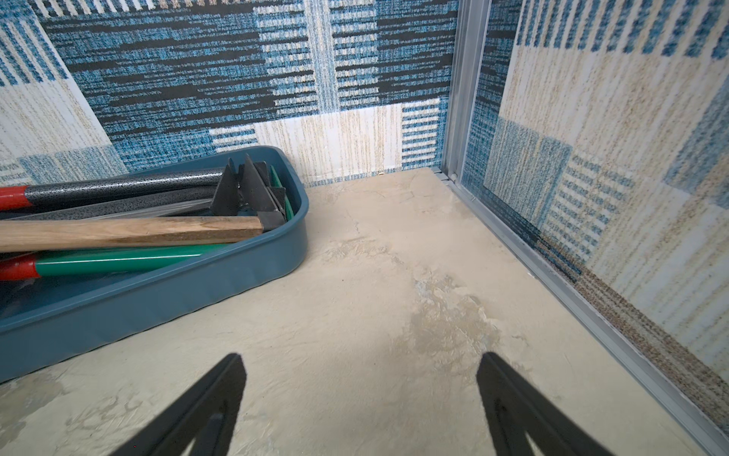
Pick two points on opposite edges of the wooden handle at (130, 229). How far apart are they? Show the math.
Real size ≈ 2.4 cm
Edge pixels: (130, 219), (131, 246)
Size in pixels = √((131 − 130)² + (246 − 219)²) = 27 px
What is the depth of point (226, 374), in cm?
8.5
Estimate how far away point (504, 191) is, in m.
0.388
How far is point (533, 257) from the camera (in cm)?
29.9
